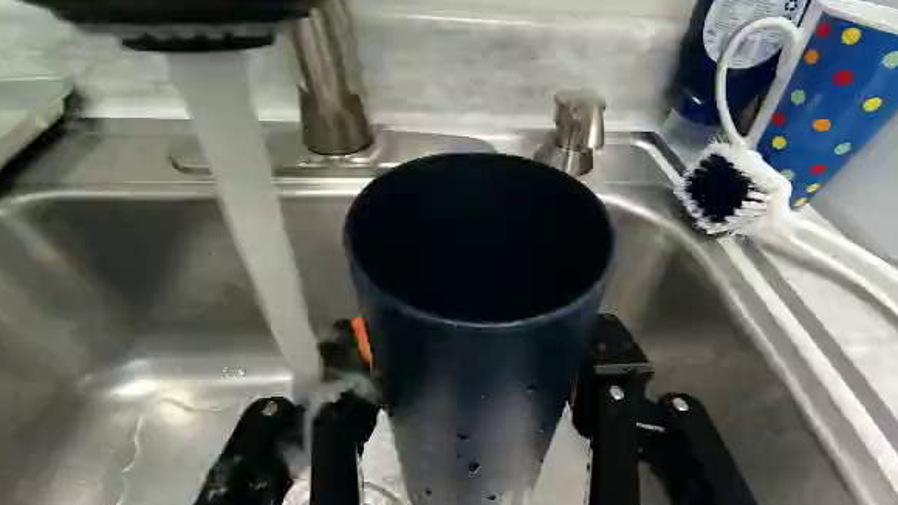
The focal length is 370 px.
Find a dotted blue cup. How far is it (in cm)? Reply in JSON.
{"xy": [856, 56], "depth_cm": 22.3}
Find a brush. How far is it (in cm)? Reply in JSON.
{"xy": [730, 194], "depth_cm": 25.4}
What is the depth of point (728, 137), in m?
0.309
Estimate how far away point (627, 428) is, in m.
0.111
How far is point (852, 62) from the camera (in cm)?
22.6
